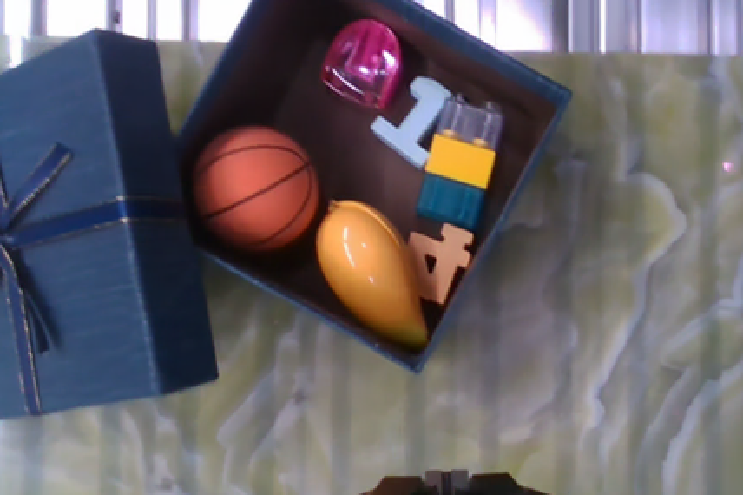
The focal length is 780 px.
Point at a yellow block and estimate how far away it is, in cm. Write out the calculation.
Location: (462, 162)
Opposite edges: (431, 152), (492, 171)
Span in pixels = √((492 − 431)² + (171 − 152)²) = 64 px
True span ≈ 3.2 cm
Depth = focal length × true span / span in pixels = 780 × 3.2 / 64 = 39.0 cm
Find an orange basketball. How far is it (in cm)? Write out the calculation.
Location: (254, 171)
Opposite edges: (195, 189), (318, 189)
Span in pixels = 318 − 195 = 123 px
True span ≈ 5.6 cm
Depth = focal length × true span / span in pixels = 780 × 5.6 / 123 = 35.5 cm
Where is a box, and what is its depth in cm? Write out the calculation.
Location: (61, 270)
Opposite edges: (21, 66), (82, 404)
Span in pixels = √((82 − 21)² + (404 − 66)²) = 343 px
True span ≈ 14.8 cm
Depth = focal length × true span / span in pixels = 780 × 14.8 / 343 = 33.7 cm
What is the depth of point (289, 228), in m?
0.377
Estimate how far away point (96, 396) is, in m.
0.333
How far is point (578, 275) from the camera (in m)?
0.426
